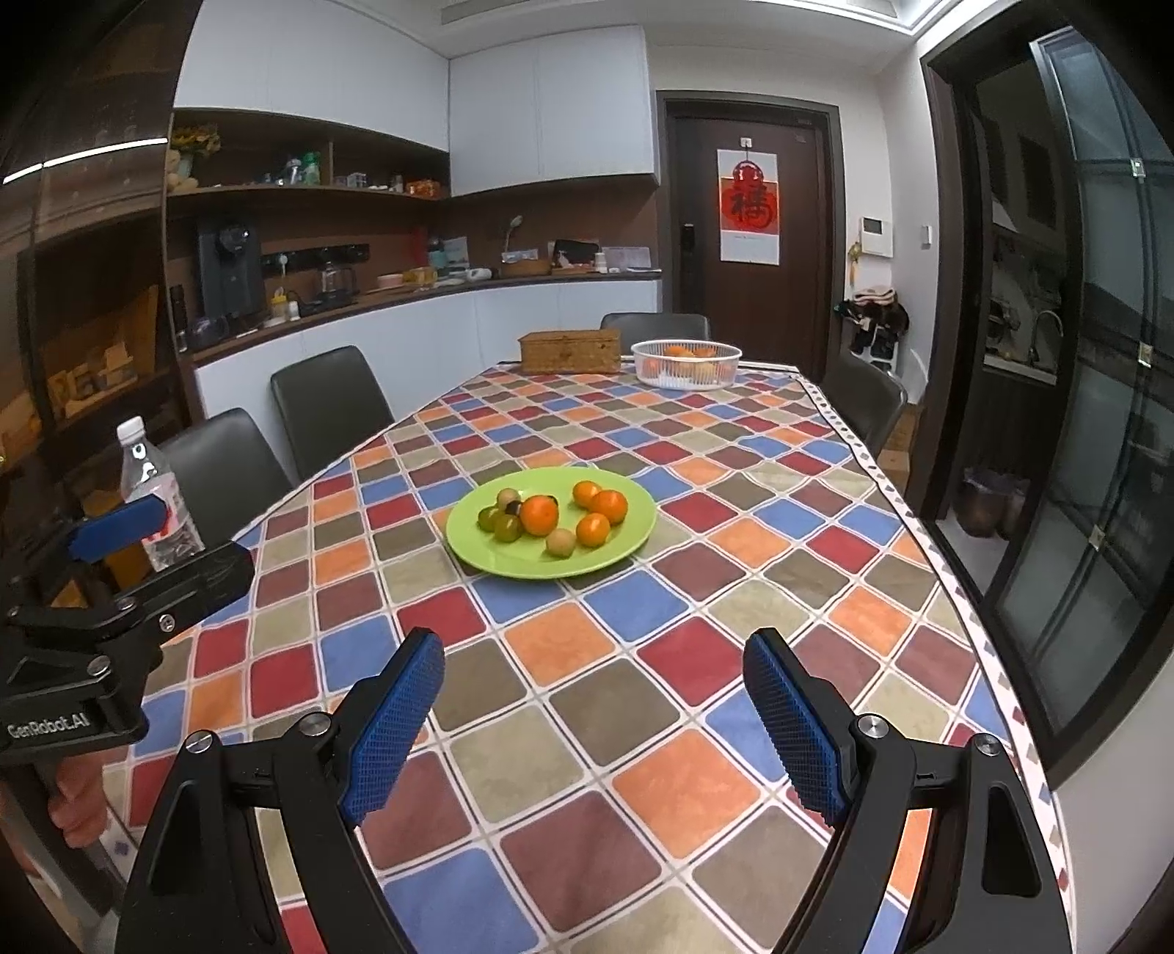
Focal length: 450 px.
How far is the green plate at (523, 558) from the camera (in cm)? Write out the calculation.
Physical size ≈ 21.8 cm
Edge pixels: (445, 532), (656, 513)
Apparent size = √((656 − 445)² + (532 − 513)²) = 212 px
Depth = focal length × physical size / apparent size = 450 × 21.8 / 212 = 46.3 cm
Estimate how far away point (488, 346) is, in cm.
216.9
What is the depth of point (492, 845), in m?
0.195
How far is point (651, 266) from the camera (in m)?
2.058
